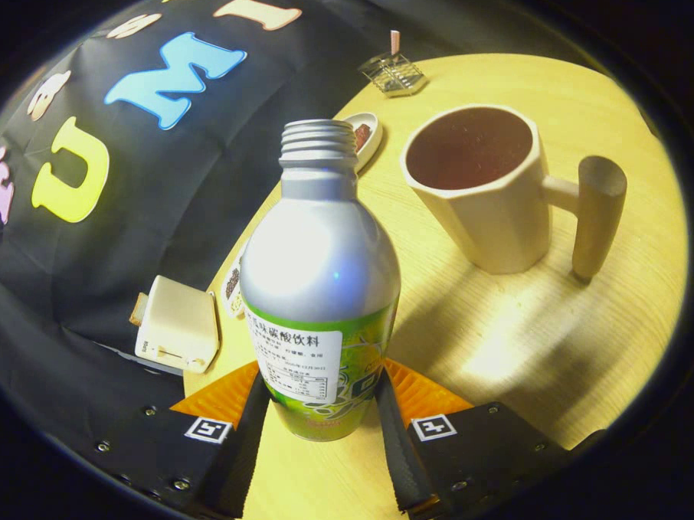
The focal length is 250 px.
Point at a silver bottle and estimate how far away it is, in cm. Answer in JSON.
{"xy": [320, 273], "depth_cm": 7.4}
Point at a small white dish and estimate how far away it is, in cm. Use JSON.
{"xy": [361, 118], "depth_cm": 40.4}
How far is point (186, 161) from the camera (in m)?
0.497
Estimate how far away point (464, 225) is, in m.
0.117
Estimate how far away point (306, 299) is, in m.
0.075
